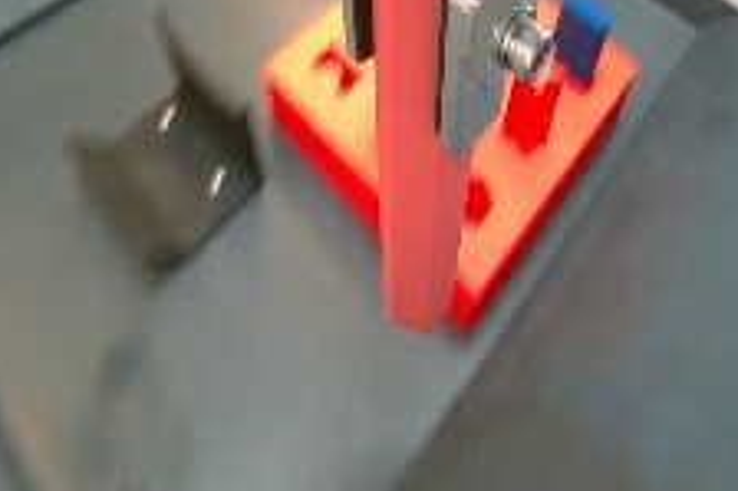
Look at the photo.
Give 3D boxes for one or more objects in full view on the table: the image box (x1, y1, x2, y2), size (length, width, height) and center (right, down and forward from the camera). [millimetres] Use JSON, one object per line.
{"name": "black metal bracket", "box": [66, 10, 264, 274], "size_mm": [119, 106, 49], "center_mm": [-167, -68, 424]}

